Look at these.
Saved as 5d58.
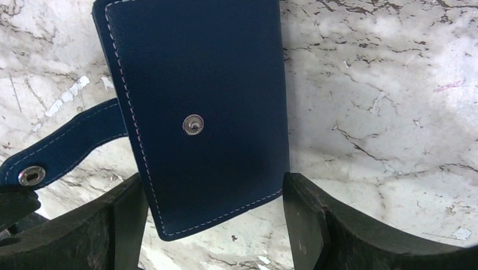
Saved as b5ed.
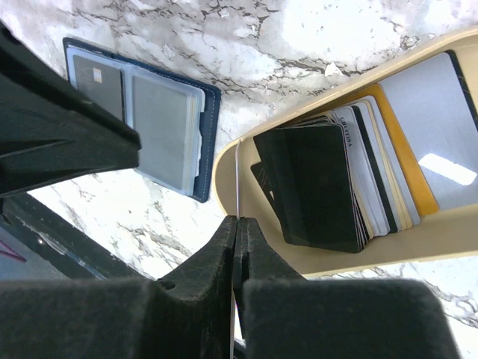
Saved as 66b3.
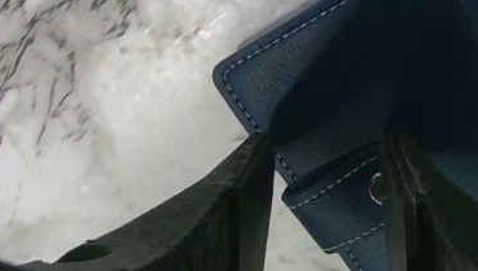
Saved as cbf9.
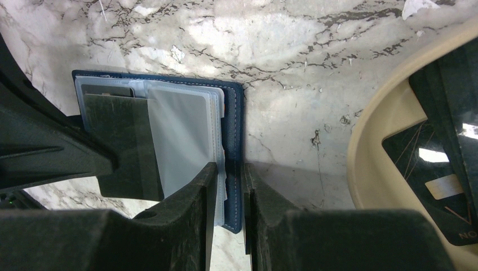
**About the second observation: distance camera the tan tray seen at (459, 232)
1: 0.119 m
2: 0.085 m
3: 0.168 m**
3

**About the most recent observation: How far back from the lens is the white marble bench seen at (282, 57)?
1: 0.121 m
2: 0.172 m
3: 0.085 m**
1

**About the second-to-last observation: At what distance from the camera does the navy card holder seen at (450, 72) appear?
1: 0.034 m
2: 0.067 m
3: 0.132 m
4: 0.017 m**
3

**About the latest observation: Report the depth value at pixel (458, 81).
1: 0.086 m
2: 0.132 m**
1

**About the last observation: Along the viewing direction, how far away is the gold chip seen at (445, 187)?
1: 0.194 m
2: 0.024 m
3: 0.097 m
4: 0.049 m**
3

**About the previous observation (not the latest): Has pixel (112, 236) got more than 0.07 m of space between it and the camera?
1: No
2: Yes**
2

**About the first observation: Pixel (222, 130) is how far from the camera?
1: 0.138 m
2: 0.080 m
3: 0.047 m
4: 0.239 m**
1

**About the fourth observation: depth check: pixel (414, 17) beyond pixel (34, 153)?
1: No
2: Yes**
1

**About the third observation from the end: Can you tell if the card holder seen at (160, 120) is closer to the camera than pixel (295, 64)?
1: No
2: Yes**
1

